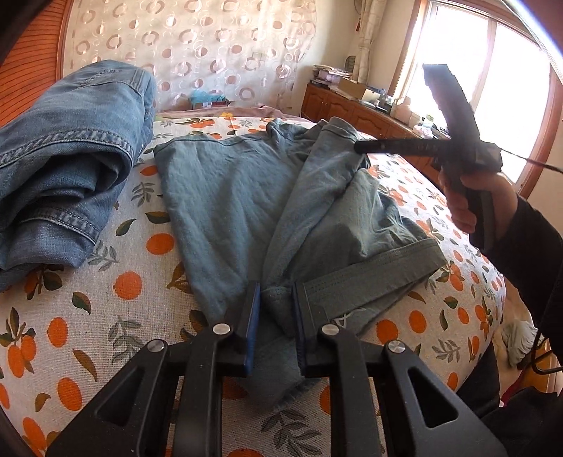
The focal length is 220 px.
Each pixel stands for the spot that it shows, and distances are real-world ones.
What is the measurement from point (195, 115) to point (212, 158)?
1094 millimetres

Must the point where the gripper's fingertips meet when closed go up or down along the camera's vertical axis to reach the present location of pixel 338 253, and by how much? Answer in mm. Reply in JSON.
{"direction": "up", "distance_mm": 23}

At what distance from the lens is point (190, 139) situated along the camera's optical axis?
0.715 feet

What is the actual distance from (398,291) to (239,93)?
6.952 ft

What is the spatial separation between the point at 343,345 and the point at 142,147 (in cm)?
26.3

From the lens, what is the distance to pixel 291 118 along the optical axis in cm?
134.3

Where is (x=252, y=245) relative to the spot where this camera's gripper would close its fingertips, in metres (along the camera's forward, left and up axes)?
(0.020, 0.016, 0.028)

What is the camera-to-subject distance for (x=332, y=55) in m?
1.681

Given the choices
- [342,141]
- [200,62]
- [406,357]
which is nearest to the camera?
[406,357]

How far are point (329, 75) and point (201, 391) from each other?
233.5 centimetres

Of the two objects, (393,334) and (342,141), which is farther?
(342,141)

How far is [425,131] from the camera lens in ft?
3.654

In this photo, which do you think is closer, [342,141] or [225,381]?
[225,381]

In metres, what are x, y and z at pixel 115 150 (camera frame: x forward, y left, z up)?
(0.101, 0.101, 0.054)

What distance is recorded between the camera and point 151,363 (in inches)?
2.18

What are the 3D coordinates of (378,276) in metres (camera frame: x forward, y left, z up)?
(0.141, -0.073, -0.029)

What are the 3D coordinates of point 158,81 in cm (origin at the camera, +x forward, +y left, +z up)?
(128.8, 99.8, 130.8)

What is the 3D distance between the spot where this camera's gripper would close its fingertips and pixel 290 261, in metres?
0.024

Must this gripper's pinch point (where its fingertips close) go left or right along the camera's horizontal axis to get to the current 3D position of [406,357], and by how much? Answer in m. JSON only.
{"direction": "right", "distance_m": 0.046}

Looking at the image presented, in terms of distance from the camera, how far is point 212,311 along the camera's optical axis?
0.112m

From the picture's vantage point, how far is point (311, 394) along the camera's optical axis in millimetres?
94

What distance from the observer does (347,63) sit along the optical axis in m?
1.744

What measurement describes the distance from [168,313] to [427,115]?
1.970m

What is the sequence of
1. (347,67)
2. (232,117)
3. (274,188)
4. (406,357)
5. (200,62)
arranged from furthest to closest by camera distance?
1. (347,67)
2. (200,62)
3. (232,117)
4. (274,188)
5. (406,357)

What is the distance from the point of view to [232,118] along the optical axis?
13.52 inches

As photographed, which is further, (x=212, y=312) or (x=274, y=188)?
(x=274, y=188)

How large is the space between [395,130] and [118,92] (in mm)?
1627
